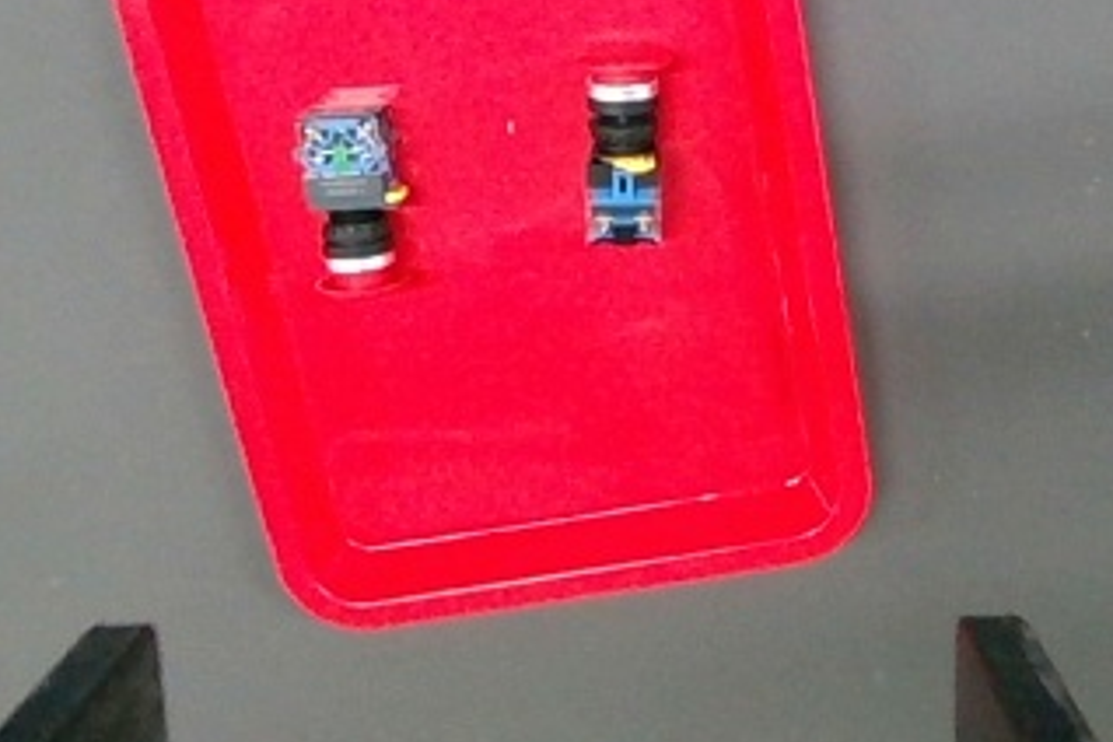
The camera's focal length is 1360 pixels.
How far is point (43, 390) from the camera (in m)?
0.608
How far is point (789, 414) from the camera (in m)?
0.604
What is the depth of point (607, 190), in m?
0.543
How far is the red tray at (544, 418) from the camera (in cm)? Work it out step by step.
Real size ≈ 26.4 cm
Opposite edges: (197, 276), (819, 156)
Apparent size = √((819 - 197)² + (276 - 156)²) = 633 px
Distance = focal length × real size / apparent size = 1360 × 26.4 / 633 = 56.7 cm
